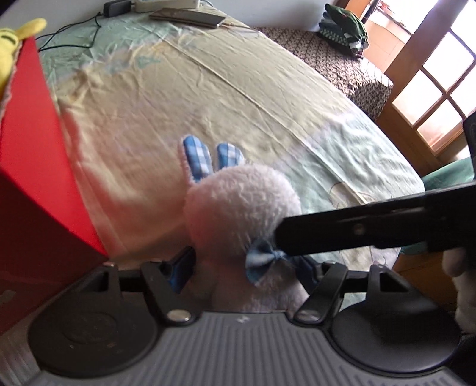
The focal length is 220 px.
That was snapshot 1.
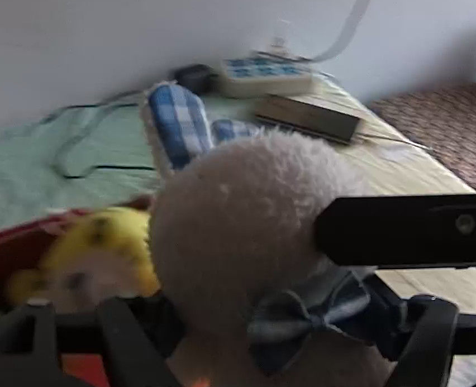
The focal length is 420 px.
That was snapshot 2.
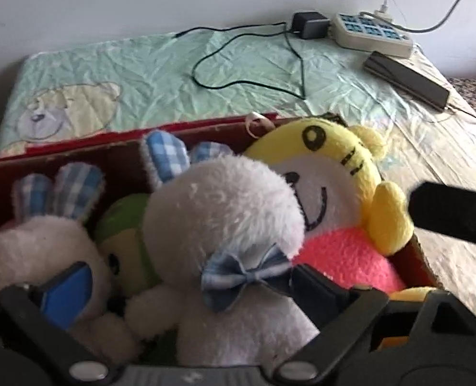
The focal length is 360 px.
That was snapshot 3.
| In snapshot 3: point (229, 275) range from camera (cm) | 14.5 |
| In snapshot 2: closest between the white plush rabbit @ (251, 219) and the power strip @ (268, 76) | white plush rabbit |
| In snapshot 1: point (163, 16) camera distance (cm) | 32.8 |
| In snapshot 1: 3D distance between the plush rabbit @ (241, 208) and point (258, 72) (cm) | 27.6 |
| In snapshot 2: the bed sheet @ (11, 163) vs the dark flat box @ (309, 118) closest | bed sheet |
